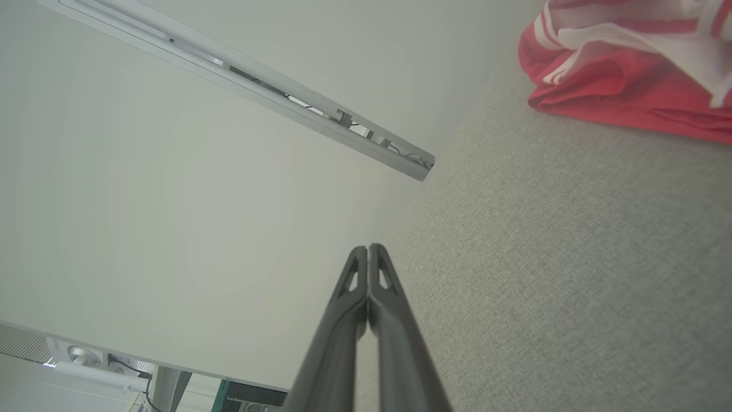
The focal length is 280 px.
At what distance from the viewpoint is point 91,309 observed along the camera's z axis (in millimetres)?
822

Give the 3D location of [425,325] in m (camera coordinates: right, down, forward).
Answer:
(0.052, 0.083, 0.243)

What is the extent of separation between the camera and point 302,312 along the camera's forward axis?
0.877 metres

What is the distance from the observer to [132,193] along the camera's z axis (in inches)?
26.74

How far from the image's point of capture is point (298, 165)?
0.674m

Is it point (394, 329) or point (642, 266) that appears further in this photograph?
point (642, 266)

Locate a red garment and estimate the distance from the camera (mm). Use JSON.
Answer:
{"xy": [629, 86], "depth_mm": 144}

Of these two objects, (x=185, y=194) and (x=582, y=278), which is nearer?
(x=582, y=278)

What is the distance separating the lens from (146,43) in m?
0.538

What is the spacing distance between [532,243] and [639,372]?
3.35 inches

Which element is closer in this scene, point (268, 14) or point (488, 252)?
point (488, 252)

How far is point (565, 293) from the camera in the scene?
0.147m

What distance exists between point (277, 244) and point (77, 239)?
52.1 centimetres

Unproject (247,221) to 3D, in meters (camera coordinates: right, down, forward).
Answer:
(-0.306, -0.021, 0.733)

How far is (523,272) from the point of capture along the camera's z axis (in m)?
0.176

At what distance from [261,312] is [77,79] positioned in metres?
0.706

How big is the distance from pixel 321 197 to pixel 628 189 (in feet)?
2.061

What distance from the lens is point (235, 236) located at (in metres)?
0.751
